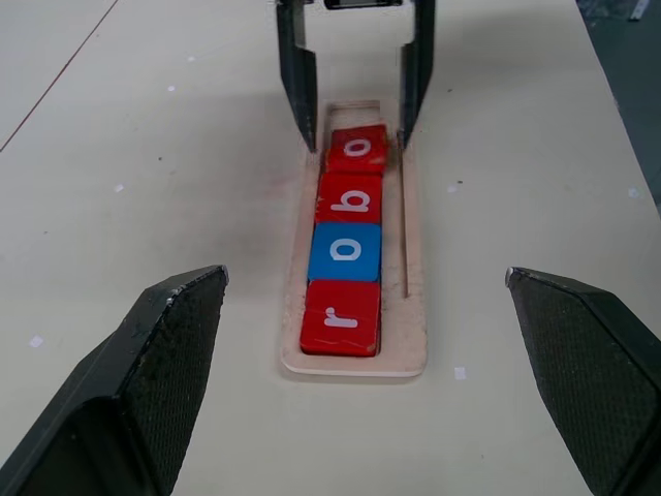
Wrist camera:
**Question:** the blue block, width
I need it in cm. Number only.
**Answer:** 3

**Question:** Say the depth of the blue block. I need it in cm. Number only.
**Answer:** 18

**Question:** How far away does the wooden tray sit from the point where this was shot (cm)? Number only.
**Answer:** 16

